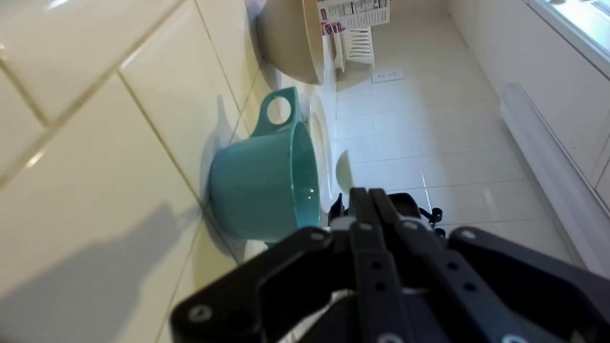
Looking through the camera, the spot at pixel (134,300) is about 0.156 m away.
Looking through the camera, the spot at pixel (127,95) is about 0.165 m away.
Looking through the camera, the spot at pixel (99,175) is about 0.144 m away.
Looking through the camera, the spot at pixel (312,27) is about 0.439 m away.
